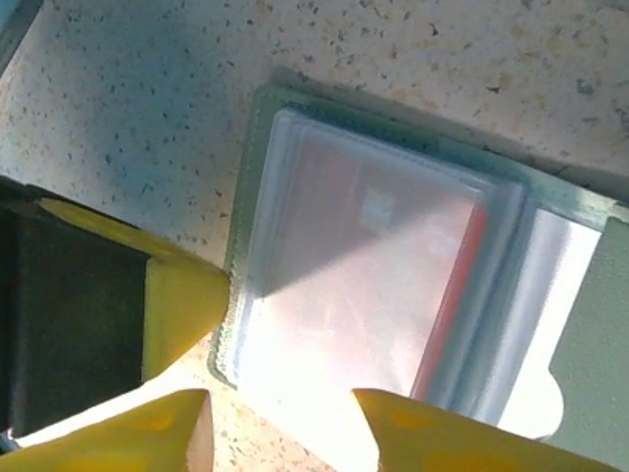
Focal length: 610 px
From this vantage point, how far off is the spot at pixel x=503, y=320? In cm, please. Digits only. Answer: 14.8
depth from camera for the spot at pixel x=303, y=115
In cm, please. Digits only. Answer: 16.7
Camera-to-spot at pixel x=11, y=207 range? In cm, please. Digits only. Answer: 15.1
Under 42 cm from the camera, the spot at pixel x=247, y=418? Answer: yes
